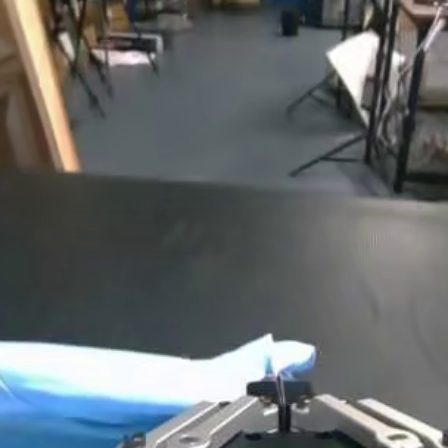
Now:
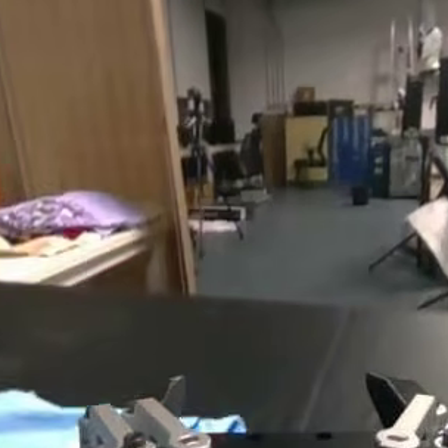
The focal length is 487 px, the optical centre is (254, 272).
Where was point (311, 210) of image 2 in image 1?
[235, 39]
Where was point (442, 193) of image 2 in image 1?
[370, 26]
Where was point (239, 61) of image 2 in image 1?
out of view
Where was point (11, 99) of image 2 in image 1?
out of view
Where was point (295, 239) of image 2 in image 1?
[213, 75]
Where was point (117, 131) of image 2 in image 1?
out of view
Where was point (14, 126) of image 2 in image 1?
out of view
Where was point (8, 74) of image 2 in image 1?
out of view
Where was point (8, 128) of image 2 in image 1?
out of view
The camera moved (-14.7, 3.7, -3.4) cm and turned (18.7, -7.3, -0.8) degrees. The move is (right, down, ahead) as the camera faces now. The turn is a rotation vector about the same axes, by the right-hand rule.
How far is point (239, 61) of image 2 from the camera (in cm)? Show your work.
Match in image 1: out of view, so can't triangulate
Depth by eye ≈ 673.2 cm
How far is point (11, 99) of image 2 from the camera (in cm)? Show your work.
Match in image 1: out of view, so can't triangulate
Depth by eye ≈ 147.8 cm
